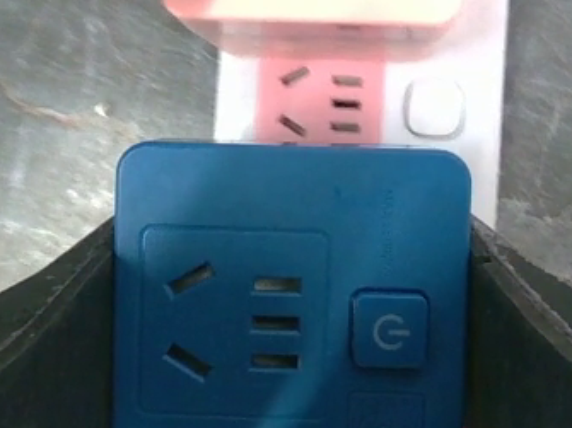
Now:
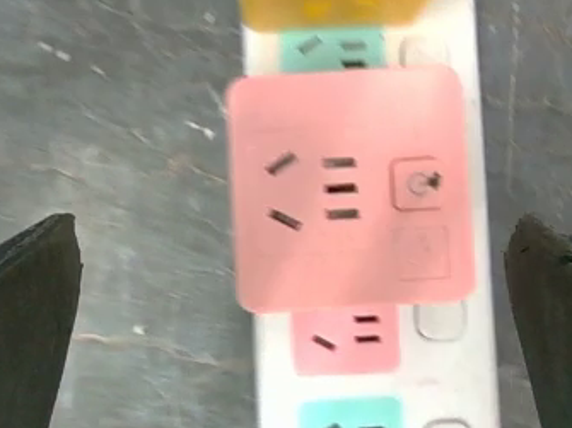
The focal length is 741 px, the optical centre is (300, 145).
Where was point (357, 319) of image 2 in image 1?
[336, 106]
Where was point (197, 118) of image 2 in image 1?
out of view
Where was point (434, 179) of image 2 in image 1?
out of view
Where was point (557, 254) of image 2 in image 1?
on the gripper
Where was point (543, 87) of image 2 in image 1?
out of view
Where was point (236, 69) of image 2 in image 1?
out of view
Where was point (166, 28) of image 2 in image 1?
out of view
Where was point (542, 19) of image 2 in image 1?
out of view
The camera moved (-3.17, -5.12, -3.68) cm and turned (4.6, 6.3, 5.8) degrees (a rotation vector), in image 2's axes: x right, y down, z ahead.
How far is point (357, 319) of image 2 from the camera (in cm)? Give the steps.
Same point in image 1: (336, 106)
Lens distortion: small
Corrected for the turn = (336, 106) rotated by (-4.6, -6.3, -5.8) degrees = (253, 166)
Disparity in y = 166 - 319 = -153 px
Pixels from centre = 166 - 145 = 21 px
Depth = (focal length × move down - pixels from centre × move ahead) / disparity = (741 × (-5.12) - 21 × (-3.68)) / (-153) = (-3793.92 - (-77.28)) / (-153) = -3716.64 / (-153) = 24.3 cm
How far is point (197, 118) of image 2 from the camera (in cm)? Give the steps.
Same point in image 1: out of view, so can't triangulate
Depth ≈ 27.1 cm
